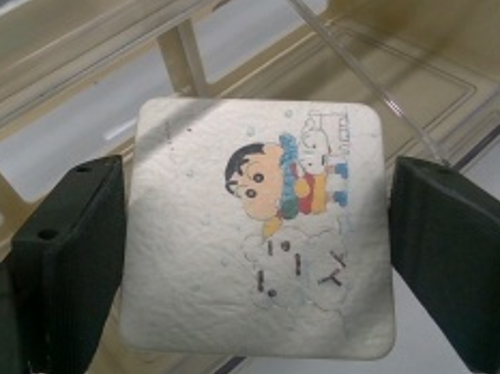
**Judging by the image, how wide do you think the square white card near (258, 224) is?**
approximately 5.0cm

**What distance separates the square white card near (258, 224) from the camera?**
approximately 9.0cm

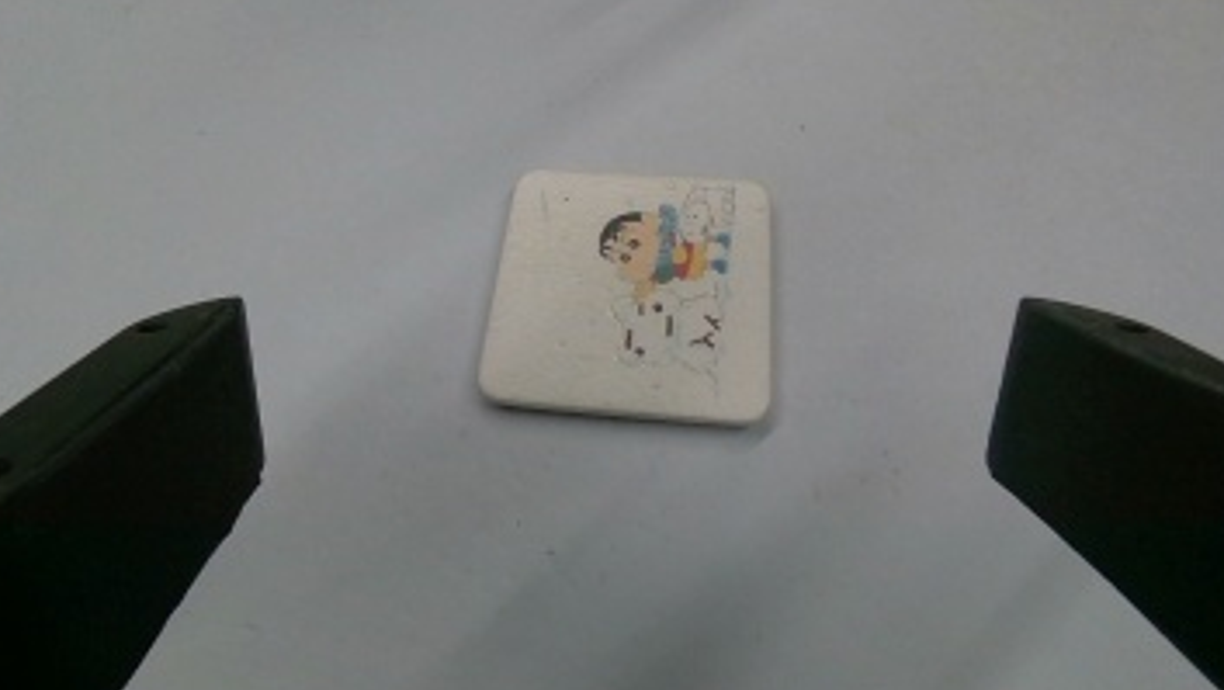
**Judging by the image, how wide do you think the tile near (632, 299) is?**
approximately 6.1cm

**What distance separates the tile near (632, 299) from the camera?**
approximately 16.4cm

